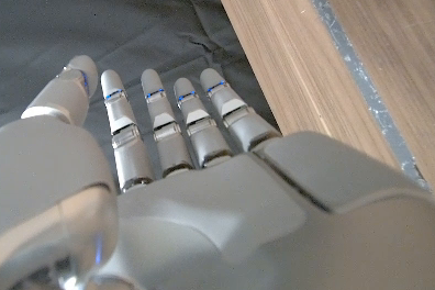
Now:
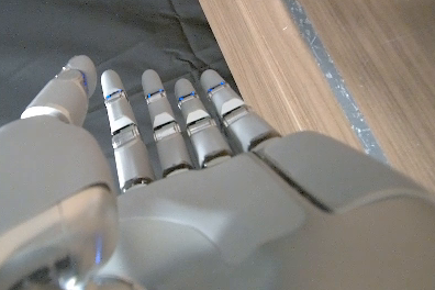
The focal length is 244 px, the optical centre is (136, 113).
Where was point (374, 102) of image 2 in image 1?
[392, 85]
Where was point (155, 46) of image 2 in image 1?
[168, 30]
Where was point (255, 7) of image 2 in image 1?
out of view
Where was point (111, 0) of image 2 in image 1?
out of view
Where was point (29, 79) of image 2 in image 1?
[44, 67]
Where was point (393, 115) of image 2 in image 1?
[411, 98]
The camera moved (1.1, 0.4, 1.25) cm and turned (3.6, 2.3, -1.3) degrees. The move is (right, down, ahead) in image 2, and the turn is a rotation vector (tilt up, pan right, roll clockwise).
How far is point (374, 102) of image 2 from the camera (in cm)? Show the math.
Same point in image 1: (392, 85)
Lens distortion: small
With the camera's turn undone = (392, 85) rotated by (-3.6, -2.3, 1.3) degrees = (372, 107)
Parallax in y = 107 − 102 = 5 px, too small to triangulate
Depth by eye ≈ 17.6 cm
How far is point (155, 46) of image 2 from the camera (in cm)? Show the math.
Same point in image 1: (168, 30)
Lens distortion: small, but non-square pixels can throw off triangulation
Depth by eye ≈ 55.6 cm
